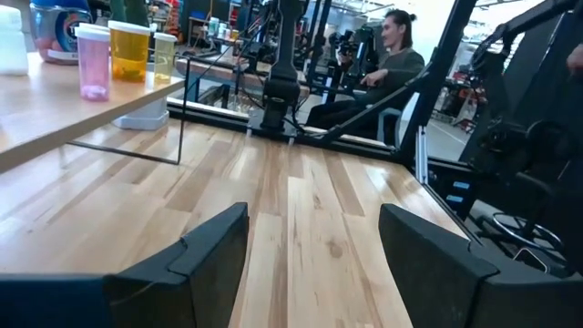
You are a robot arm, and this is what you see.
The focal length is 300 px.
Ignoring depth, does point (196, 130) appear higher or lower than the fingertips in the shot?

higher

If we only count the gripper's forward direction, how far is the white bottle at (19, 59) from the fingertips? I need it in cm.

21.5 cm

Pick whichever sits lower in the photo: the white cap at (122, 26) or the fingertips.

the fingertips

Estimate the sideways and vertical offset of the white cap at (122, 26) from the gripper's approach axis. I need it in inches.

8.2 in left and 3.6 in up

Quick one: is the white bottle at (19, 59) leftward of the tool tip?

yes

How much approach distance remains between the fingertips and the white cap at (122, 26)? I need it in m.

0.276 m

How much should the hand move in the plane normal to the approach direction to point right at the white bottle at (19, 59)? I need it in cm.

28.6 cm left and 5.6 cm up

